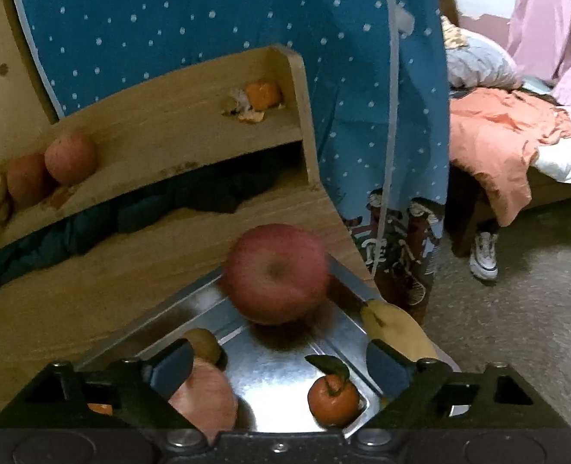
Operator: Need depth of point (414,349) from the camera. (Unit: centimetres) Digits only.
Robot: 15.0
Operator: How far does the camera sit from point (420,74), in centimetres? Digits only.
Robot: 32.4
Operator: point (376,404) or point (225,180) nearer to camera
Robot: point (376,404)
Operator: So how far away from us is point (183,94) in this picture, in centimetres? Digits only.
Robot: 34.8
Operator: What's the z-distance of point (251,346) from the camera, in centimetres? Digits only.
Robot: 21.4
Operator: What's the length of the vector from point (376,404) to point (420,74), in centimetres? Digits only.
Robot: 34.4
